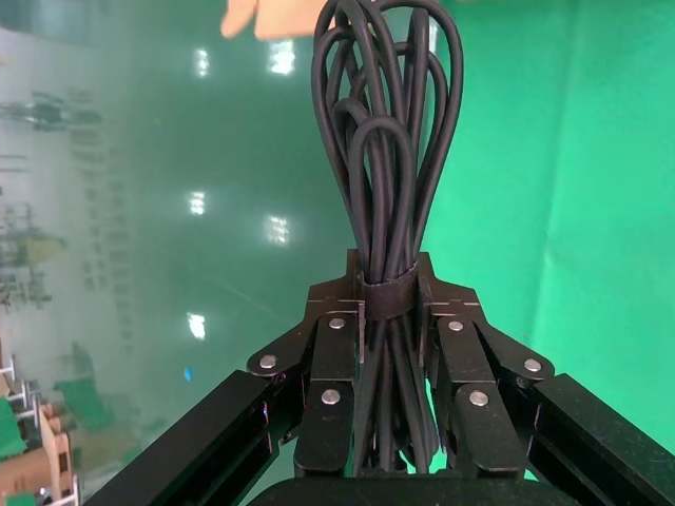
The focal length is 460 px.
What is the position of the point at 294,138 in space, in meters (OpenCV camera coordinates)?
(-0.045, -0.123, 0.497)

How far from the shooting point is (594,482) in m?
0.086

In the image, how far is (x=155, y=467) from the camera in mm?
83

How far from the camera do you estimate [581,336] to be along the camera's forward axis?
0.311 meters

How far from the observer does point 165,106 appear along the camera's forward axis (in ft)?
2.343

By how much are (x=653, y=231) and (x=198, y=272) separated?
0.601m

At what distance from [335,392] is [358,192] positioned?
6.3 cm

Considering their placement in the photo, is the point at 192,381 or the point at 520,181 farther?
the point at 192,381

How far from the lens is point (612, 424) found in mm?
87

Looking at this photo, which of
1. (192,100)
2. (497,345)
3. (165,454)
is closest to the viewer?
(165,454)

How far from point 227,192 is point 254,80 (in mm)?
151

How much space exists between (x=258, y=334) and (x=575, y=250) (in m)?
0.424

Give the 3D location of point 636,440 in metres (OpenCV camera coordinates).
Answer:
(0.057, 0.036, 0.083)

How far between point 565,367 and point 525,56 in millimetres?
222

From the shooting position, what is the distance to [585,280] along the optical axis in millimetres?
303

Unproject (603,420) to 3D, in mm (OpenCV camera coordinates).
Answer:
(53, 34, 88)

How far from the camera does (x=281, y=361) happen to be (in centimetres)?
11.2

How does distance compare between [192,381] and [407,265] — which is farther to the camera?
[192,381]

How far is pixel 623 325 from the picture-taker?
290mm

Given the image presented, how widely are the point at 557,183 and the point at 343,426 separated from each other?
0.911ft

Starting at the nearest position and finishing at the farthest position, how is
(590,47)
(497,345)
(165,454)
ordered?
1. (165,454)
2. (497,345)
3. (590,47)

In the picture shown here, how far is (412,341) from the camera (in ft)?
0.479

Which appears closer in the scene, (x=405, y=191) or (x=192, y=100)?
(x=405, y=191)
